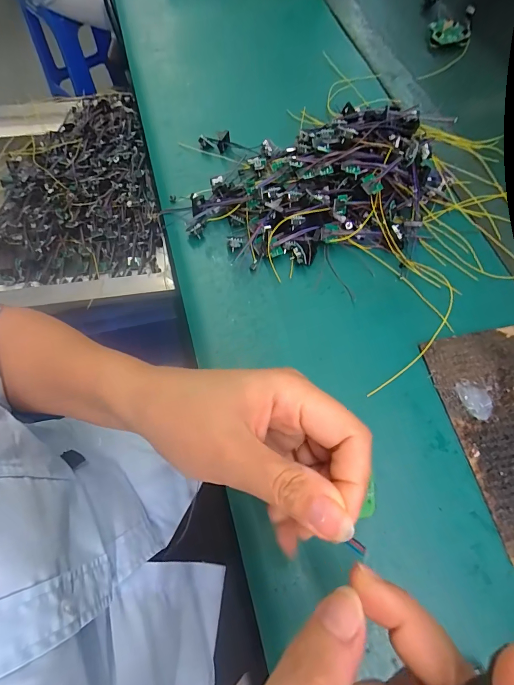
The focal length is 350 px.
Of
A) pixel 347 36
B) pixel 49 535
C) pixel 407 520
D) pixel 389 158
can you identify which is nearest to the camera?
pixel 49 535

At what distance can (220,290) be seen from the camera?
0.337 meters

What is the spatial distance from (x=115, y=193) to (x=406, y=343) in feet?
1.521

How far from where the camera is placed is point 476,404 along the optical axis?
11.07 inches

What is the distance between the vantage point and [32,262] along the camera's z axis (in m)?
0.487

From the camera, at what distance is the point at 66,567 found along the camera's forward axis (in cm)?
21.4

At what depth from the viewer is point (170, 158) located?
0.413m

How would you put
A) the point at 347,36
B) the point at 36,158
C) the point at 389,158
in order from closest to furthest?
the point at 389,158
the point at 347,36
the point at 36,158

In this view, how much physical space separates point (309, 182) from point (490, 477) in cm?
30.0

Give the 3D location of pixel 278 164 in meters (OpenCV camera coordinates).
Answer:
(0.022, -0.181, 0.356)

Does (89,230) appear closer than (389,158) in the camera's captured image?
No

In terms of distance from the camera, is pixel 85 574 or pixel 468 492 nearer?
pixel 85 574

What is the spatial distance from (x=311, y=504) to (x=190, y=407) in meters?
0.070

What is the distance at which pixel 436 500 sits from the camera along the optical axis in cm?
25.5

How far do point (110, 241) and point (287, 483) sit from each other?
1.537 ft

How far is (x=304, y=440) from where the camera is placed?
186mm

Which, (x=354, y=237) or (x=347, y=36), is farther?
(x=347, y=36)

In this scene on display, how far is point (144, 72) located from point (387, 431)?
55.2 centimetres

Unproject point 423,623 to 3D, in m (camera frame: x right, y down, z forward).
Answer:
(0.062, 0.105, 0.130)

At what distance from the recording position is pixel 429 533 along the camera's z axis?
0.808 feet

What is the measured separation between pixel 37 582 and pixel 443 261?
0.400 meters

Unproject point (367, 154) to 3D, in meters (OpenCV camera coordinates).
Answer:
(0.104, -0.179, 0.331)

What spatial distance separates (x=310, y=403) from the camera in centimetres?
15.7
